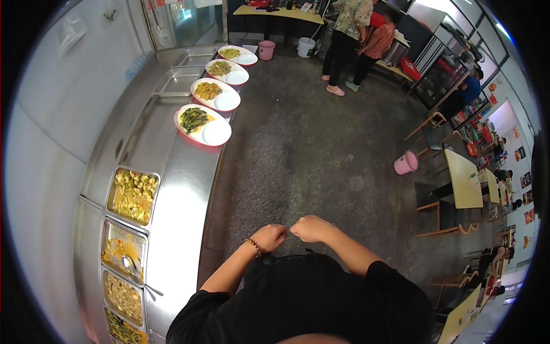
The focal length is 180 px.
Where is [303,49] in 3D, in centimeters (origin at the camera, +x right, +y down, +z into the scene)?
(42.0, -192.3, 219.6)

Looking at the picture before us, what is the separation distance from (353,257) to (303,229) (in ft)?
0.539

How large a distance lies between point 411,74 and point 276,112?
2.404 metres

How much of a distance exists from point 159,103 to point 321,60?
95.25 inches

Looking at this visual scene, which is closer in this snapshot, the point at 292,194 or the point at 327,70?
the point at 292,194

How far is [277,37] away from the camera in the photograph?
2025 millimetres

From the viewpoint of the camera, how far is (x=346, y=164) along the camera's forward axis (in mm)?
1750

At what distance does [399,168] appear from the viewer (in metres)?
1.664

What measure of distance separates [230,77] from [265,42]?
166.2 centimetres

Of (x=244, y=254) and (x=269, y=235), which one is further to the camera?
(x=269, y=235)

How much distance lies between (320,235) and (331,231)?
32 mm

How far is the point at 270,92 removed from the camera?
194.3cm

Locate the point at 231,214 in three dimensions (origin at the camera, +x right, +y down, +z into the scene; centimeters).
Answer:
(-37.1, 33.7, 143.3)

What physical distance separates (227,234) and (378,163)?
5.825 ft

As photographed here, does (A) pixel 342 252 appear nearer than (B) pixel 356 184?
Yes

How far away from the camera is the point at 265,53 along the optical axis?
1.995 meters

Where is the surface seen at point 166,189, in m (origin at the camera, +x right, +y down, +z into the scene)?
(-0.479, 0.065, 0.659)

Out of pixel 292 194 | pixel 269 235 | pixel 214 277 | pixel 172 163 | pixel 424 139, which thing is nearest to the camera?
pixel 214 277

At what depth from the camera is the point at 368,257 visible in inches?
15.05

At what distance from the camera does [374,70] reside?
7.263ft

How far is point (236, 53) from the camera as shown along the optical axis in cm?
98.8

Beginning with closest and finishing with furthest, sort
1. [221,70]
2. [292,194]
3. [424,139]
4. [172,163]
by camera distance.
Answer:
1. [172,163]
2. [221,70]
3. [292,194]
4. [424,139]

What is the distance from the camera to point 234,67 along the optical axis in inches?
36.94
